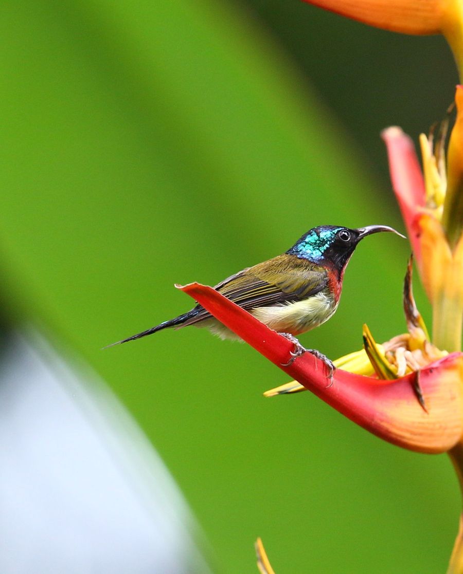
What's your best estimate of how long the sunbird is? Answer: close to 97 millimeters
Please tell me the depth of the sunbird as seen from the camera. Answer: Looks like 371 millimeters.
